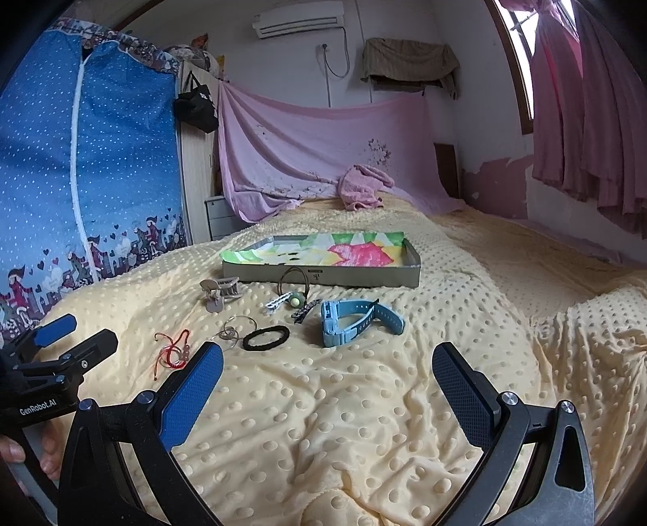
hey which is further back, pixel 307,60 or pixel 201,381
pixel 307,60
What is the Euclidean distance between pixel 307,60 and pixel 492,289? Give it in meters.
approximately 2.24 meters
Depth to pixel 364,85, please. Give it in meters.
approximately 1.60 meters
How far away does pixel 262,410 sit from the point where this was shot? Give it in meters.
approximately 0.18 meters
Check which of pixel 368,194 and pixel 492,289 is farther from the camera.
pixel 368,194
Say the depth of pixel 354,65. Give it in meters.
approximately 1.53 meters
